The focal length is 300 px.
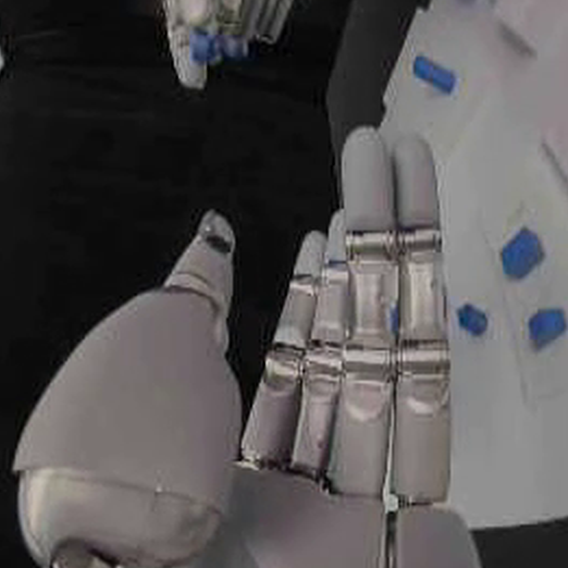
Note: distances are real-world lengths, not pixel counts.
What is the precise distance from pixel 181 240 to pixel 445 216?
0.748 m

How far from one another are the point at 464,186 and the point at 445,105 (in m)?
0.074

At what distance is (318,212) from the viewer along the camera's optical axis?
1.016m

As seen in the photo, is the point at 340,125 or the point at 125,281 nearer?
the point at 340,125

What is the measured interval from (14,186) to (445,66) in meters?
1.318

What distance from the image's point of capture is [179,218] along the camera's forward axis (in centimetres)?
88.1

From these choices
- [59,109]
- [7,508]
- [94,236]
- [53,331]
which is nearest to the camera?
[7,508]

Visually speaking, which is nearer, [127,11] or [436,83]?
[436,83]

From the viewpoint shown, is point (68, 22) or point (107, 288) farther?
point (68, 22)

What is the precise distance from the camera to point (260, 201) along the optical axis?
3.211 ft

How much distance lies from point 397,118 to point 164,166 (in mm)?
872

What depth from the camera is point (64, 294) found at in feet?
2.233

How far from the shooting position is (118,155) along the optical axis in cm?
94.4

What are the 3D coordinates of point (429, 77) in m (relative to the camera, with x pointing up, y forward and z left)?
(0.145, 0.225, -0.136)

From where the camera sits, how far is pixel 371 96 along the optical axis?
1.319 ft

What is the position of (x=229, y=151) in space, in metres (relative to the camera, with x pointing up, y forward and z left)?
(0.409, 1.059, 0.199)

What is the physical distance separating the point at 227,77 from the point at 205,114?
0.899ft

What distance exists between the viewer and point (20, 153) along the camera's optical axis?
2.809 ft

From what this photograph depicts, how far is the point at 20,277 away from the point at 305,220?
95.3cm

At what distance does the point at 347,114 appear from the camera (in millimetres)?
501

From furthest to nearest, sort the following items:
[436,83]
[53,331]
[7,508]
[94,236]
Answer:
[94,236] → [53,331] → [7,508] → [436,83]

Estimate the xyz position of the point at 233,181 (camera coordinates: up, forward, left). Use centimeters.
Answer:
(29.2, 99.5, 17.2)

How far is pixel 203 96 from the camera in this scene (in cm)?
117.8
